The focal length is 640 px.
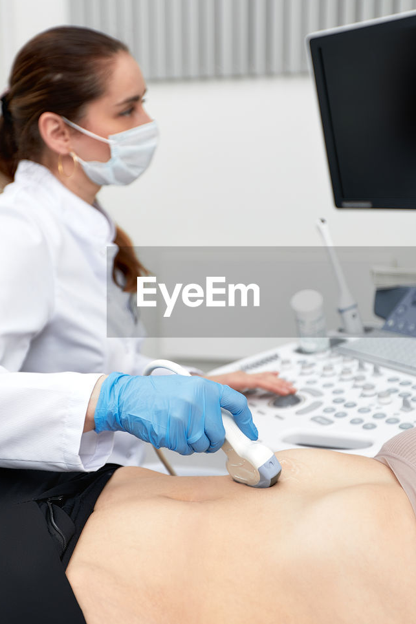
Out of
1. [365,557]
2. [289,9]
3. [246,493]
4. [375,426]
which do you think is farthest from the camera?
[289,9]

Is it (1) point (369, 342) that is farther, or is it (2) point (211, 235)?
(2) point (211, 235)

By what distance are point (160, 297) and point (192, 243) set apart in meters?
0.34

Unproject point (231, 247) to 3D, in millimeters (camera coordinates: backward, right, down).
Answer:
(-2690, 97, -272)

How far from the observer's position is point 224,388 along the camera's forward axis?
0.90 meters

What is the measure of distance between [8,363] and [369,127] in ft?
3.24

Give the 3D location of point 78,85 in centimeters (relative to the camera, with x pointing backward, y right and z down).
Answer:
(-135, -28, -48)

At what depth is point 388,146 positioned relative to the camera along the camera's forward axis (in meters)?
1.50

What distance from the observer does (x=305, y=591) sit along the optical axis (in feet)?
2.18

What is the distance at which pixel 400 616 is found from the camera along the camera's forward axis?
642mm

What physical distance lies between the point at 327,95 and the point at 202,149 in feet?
3.70

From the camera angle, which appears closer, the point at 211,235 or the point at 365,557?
the point at 365,557

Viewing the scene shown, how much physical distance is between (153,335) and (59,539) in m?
2.07

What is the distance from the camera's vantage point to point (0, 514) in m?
0.79

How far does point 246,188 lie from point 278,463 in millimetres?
1926

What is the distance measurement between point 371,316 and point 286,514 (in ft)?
6.10

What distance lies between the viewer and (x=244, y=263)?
2.66 meters

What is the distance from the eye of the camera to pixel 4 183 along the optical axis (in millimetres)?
1560

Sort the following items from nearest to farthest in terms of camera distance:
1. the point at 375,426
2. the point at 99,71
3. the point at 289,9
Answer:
the point at 375,426, the point at 99,71, the point at 289,9

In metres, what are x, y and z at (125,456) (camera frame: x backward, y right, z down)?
(-1.32, -0.17, 0.29)

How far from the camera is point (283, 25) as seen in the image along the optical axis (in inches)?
96.8

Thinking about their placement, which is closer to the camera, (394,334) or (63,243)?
(63,243)

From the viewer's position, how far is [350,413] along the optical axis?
120 cm
